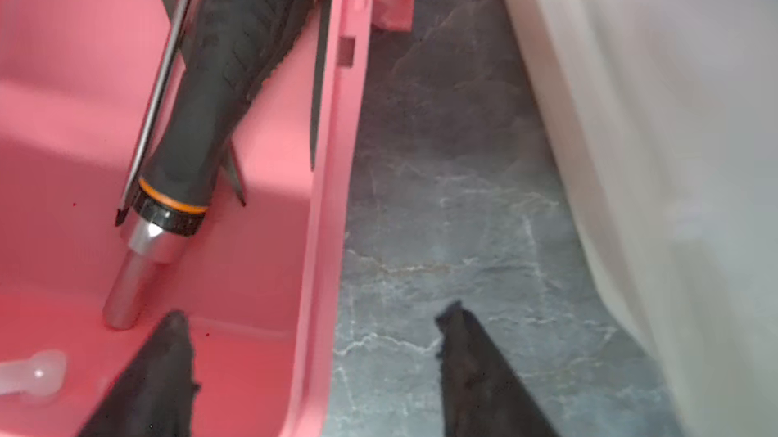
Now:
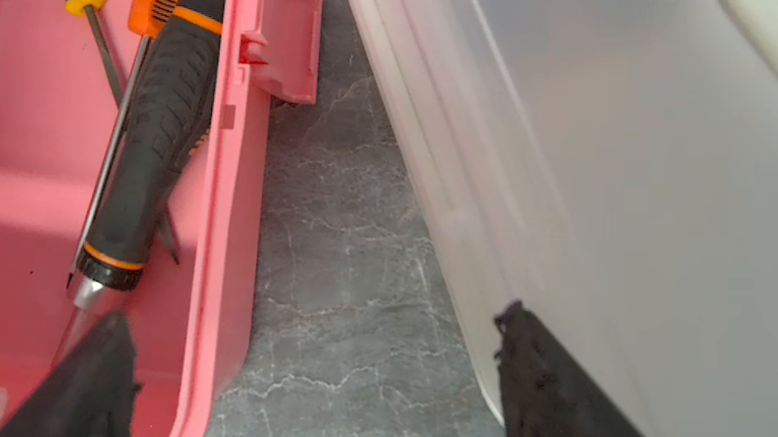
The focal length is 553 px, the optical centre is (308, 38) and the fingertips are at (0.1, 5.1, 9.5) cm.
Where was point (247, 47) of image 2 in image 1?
out of view
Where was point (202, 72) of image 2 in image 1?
out of view
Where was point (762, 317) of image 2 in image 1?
out of view
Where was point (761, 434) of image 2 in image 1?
out of view
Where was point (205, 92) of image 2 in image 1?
[287, 12]
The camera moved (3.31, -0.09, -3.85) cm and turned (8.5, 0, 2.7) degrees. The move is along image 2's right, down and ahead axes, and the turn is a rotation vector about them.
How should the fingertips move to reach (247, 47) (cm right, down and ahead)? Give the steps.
Match in image 1: out of view, so can't triangulate
Depth ≈ 18.0 cm
Right of the camera = (x - centre x) * depth / focal length = (247 - 308) * 18.0 / 553 = -2.0 cm
Down from the camera = (y - centre y) * depth / focal length = (47 - 38) * 18.0 / 553 = 0.3 cm
From the fingertips = (right, down, depth) - fingertips = (-2.0, 0.3, 18.0) - (0.1, 5.1, 9.5) = (-2.1, -4.8, 8.5) cm
Is that point where the fingertips would close? no
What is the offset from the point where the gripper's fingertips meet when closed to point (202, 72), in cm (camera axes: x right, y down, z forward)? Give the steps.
Match in image 1: out of view, so can't triangulate
Depth ≈ 21.7 cm
Right of the camera = (x - centre x) * depth / focal length = (202 - 308) * 21.7 / 553 = -4.2 cm
Down from the camera = (y - centre y) * depth / focal length = (72 - 38) * 21.7 / 553 = 1.3 cm
From the fingertips = (right, down, depth) - fingertips = (-4.2, 1.3, 21.7) - (0.1, 5.1, 9.5) = (-4.3, -3.8, 12.2) cm
Is that point where the fingertips would close? no
